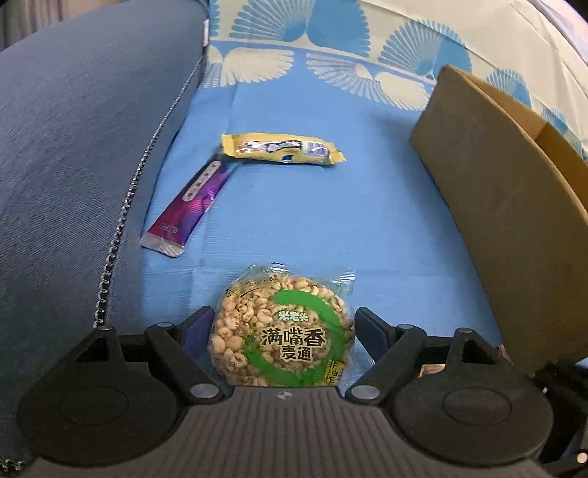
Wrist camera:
Operator: Please tell me whether point (158, 344) or the green wrapper at (283, 331) is farther from the camera.
Robot: green wrapper at (283, 331)
Operator: What depth does the camera see point (486, 102) at in centimetres?
Robot: 18.5
Operator: What's nearer the camera in this picture, point (339, 356) or point (236, 199)?
Robot: point (339, 356)
Operator: depth from camera for point (188, 150)
Answer in centimetres.
Robot: 26.8
Operator: distance camera point (343, 237)
Answer in centimetres.
Robot: 22.1
Operator: How far from the camera would you say point (403, 265) is in centimetres?
Robot: 21.2
